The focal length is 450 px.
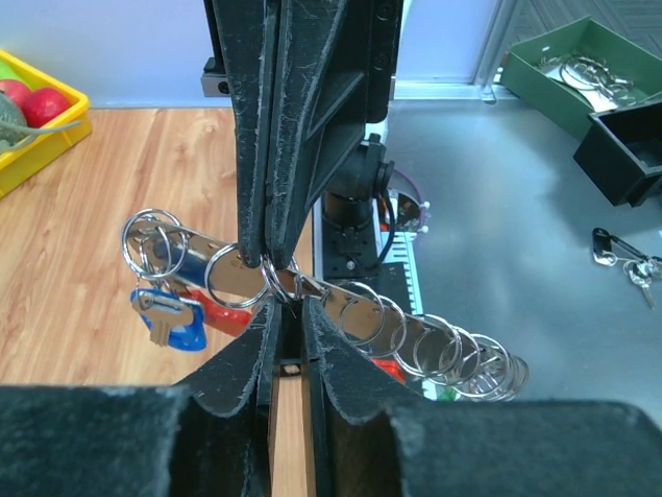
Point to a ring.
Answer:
(271, 275)

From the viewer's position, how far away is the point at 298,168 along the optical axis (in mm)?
129

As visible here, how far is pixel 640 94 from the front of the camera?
78.3 centimetres

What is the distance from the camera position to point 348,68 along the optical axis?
16.0cm

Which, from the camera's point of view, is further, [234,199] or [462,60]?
[462,60]

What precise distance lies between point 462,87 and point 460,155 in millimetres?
167

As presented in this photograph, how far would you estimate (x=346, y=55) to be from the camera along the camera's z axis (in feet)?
0.52

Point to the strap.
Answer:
[335,301]

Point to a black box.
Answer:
(642,155)

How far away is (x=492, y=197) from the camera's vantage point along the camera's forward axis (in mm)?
666

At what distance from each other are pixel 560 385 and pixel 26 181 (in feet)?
2.51

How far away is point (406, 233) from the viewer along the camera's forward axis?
61.9 cm

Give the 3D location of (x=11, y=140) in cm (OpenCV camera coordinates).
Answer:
(-44.7, -15.2, 59.3)

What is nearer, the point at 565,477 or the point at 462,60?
the point at 565,477

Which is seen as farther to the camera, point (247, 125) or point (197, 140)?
point (197, 140)

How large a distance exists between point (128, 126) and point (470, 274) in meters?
0.57

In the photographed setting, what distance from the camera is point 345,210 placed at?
577mm

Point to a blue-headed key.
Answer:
(166, 320)

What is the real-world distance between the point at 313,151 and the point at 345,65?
0.04 meters

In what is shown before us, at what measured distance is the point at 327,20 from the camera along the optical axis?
0.409 ft

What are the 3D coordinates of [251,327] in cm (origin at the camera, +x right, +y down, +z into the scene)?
(-2.0, 2.0, 11.2)
